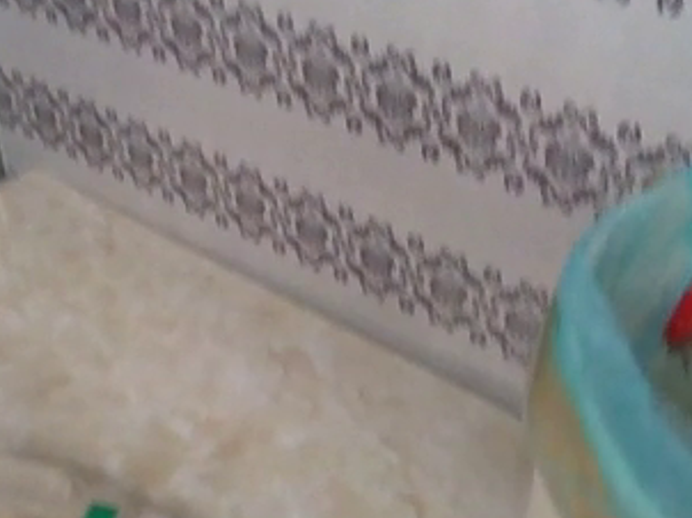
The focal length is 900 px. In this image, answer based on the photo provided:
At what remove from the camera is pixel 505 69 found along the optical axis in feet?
1.801

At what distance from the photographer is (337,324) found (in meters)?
0.728

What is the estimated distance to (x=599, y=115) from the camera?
532 millimetres

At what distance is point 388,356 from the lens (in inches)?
27.64

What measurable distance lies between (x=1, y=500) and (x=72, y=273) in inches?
10.80

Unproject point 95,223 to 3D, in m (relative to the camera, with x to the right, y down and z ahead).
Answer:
(-0.231, -0.032, 0.813)

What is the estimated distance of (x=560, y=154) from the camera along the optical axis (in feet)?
1.826

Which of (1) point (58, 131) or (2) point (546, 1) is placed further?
(1) point (58, 131)

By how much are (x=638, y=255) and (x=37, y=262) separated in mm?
563

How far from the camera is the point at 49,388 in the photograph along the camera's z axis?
652 millimetres

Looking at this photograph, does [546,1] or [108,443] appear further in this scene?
[108,443]

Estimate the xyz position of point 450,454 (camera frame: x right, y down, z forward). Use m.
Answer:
(0.071, 0.137, 0.630)

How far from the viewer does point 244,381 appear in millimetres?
672

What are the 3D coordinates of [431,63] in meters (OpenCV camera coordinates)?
(0.052, -0.121, 0.575)

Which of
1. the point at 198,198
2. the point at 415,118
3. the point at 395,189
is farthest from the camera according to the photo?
the point at 198,198

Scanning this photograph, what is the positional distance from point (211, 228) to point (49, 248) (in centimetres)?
14.9

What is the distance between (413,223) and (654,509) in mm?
424

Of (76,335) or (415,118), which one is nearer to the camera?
(415,118)

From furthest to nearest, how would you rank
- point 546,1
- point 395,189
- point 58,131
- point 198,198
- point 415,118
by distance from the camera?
1. point 58,131
2. point 198,198
3. point 395,189
4. point 415,118
5. point 546,1

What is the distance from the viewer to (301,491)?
59.6 centimetres

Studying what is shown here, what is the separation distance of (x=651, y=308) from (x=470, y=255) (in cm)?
25.8

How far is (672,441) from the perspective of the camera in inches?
9.54

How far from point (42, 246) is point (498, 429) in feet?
1.388
